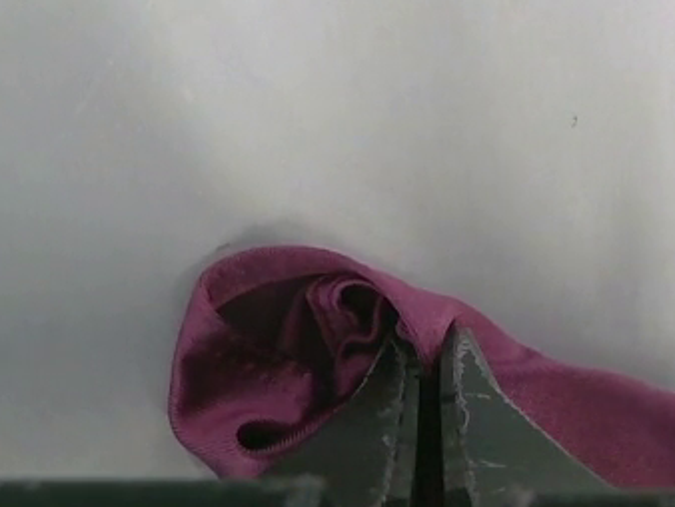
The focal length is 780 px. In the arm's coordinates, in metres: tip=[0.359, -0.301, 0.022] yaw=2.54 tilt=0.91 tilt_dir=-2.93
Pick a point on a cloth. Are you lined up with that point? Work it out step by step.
Cloth: pixel (284, 328)
Spot straight below the gripper: (389, 324)
Offset right in the image ≈ -0.028 m
Offset up in the image ≈ 0.009 m
Image right, in the arm's axes = (cos(yaw), sin(yaw)) = (cos(2.54), sin(2.54)) = (-0.824, 0.566)
Image up, in the arm's axes = (-sin(yaw), cos(yaw)) = (-0.566, -0.824)
Move = offset right × image right + offset up × image up = -0.028 × (-0.824, 0.566) + 0.009 × (-0.566, -0.824) = (0.018, -0.023) m
Goal = tip + move = (0.359, -0.301) + (0.018, -0.023) = (0.377, -0.324) m
Distance to move = √(0.018² + (-0.023)²) = 0.029 m
Lined up (within 0.02 m)? 0.029 ≥ 0.02, so no
